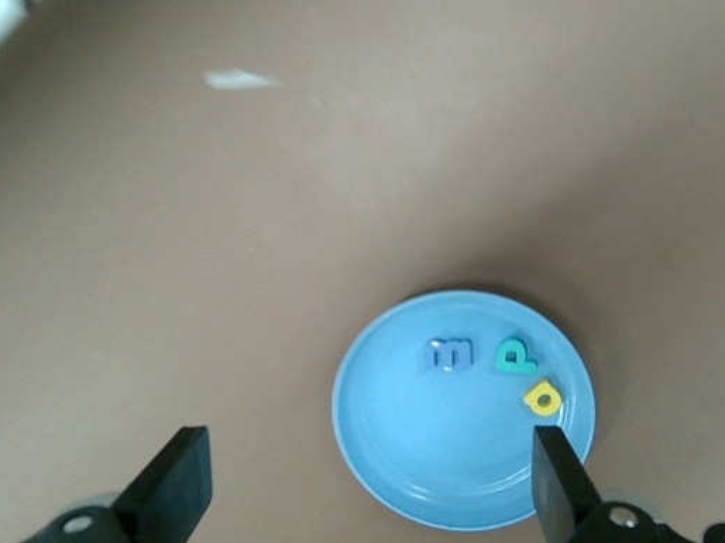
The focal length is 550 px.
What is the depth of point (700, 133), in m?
0.389
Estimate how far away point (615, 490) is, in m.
0.439
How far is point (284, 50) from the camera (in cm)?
40.2
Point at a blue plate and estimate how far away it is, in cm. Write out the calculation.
Location: (442, 395)
Endpoints: (376, 497), (546, 319)
Size in the image = √((546 − 376)² + (497 − 319)²) = 246 px
True size ≈ 19.6 cm
Depth = focal length × true size ÷ size in the image = 550 × 19.6 ÷ 246 = 43.8 cm
